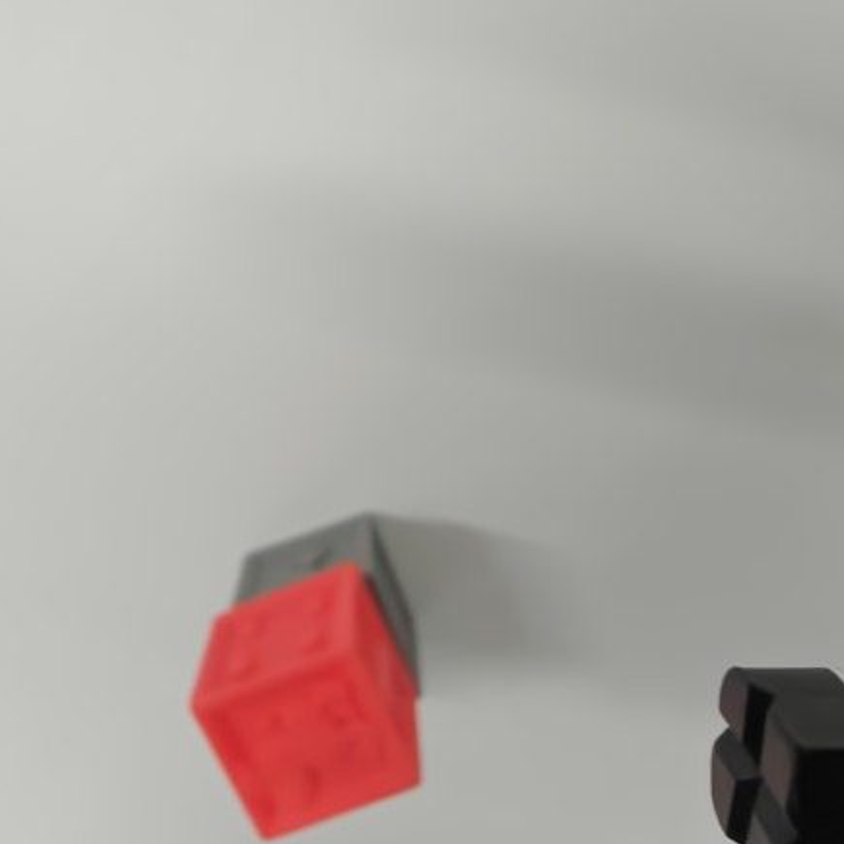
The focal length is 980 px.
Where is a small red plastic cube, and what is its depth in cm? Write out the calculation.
Pixel: (305, 689)
Edges: (264, 597), (348, 809)
Size in the image = sqrt((348 - 264)^2 + (809 - 597)^2) = 228 px
Real size: about 7.4 cm
Depth = focal length * real size / size in the image = 980 * 7.4 / 228 = 31.8 cm
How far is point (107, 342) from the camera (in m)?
0.368
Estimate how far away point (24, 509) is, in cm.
39.0
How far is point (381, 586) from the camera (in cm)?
34.9
